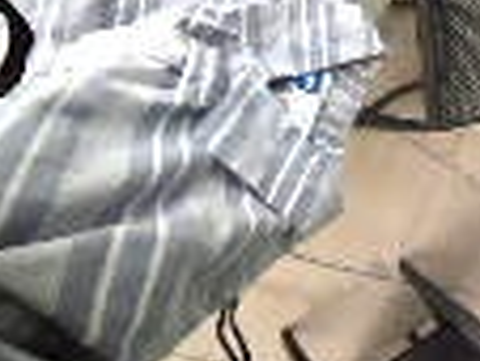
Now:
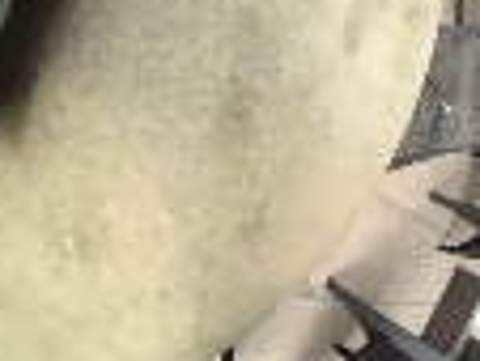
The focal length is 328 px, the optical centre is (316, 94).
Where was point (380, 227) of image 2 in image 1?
[466, 210]
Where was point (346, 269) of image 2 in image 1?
[423, 251]
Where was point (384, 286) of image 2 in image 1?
[467, 274]
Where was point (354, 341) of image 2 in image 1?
[424, 329]
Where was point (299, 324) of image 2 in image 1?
[370, 307]
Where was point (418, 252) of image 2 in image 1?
out of view
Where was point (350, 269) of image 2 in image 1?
[428, 252]
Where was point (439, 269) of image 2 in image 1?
out of view
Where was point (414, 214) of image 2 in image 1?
out of view
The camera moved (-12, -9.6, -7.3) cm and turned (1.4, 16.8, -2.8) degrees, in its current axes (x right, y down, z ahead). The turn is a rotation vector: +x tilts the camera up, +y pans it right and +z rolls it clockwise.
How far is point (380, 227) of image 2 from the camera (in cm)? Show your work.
Same point in image 1: (466, 210)
Lens distortion: too large to triangulate
Estimated depth ≈ 163.9 cm
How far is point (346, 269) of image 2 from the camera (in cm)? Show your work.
Same point in image 1: (423, 251)
Lens distortion: too large to triangulate
Estimated depth ≈ 151.5 cm
